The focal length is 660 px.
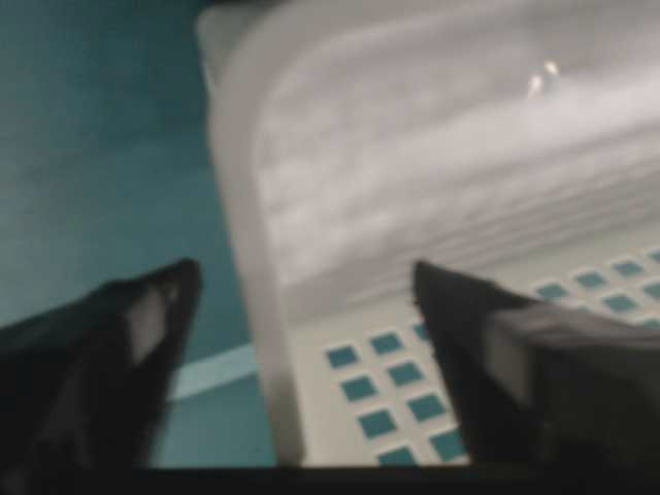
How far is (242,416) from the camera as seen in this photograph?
248 mm

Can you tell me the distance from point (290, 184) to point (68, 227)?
0.232 ft

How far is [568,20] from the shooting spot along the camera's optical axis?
215mm

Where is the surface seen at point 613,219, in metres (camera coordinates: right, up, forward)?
(0.116, 0.009, 0.257)

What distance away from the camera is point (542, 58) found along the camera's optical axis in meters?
0.219

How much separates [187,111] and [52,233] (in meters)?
0.057

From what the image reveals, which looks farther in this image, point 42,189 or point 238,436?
point 238,436

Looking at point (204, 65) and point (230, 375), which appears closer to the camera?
point (204, 65)

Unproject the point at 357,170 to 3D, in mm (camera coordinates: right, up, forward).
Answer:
(13, 24, 218)

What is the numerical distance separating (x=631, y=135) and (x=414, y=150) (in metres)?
0.088

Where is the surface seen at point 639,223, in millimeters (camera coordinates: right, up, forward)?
(126, 8, 257)

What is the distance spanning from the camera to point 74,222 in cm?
20.3

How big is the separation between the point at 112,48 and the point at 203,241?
0.216ft

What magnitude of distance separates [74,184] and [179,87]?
0.143 ft

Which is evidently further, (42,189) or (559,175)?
(559,175)

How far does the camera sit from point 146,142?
0.199 m

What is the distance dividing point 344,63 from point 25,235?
11.2 cm

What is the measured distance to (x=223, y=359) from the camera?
0.236 m

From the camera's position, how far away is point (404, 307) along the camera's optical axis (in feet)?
0.776

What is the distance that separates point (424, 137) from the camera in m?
0.220

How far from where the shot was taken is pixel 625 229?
25.5cm
